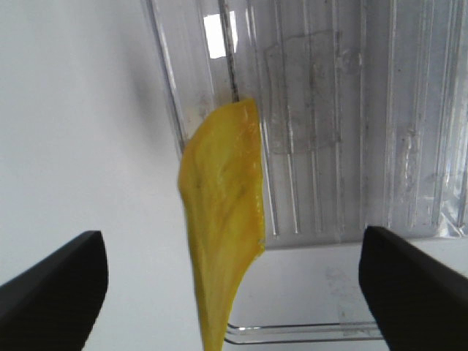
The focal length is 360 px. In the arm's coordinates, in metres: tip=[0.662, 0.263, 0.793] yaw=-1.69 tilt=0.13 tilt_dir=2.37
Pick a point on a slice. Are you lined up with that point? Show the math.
Slice: pixel (220, 175)
Spot straight below the gripper: (238, 187)
Error right in the picture ~ -0.008 m
Error up in the picture ~ 0.010 m
Picture right, in the arm's axes = (cos(yaw), sin(yaw)) = (cos(-1.69), sin(-1.69)) = (-0.119, -0.993)
Picture up, in the arm's axes = (-sin(yaw), cos(yaw)) = (0.993, -0.119)
Move = error right * picture right + error up * picture up = -0.008 * (-0.119, -0.993) + 0.010 * (0.993, -0.119) = (0.011, 0.007) m
Target = tip + move = (0.662, 0.263) + (0.011, 0.007) = (0.673, 0.270) m
Distance to move = sqrt(0.011**2 + 0.007**2) = 0.013 m
Lined up (within 0.02 m)? 0.013 < 0.02, so yes
